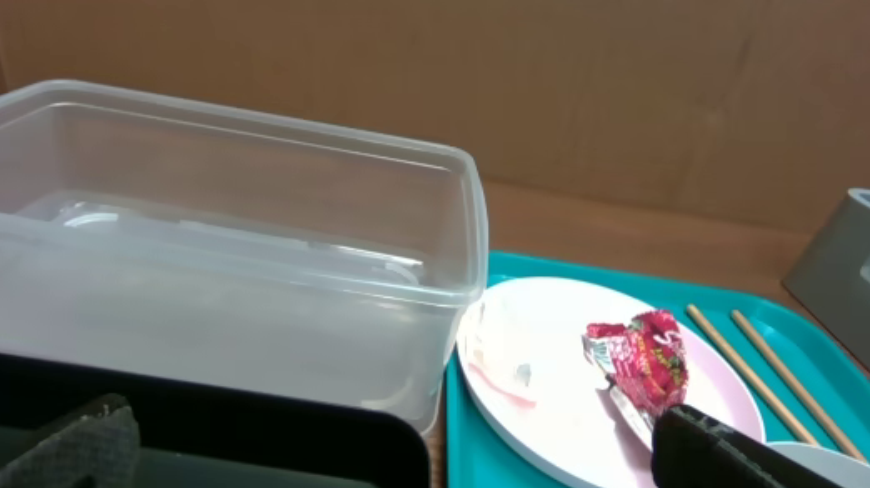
(1) Would you say the crinkled red snack wrapper is left or right of the gripper?
Solution: right
(2) The small plate seen at (x=560, y=425) within 10 centimetres of the fingers' ends?
Solution: nope
(3) After going 30 centimetres forward, am I still short of the crinkled red snack wrapper?
Solution: nope
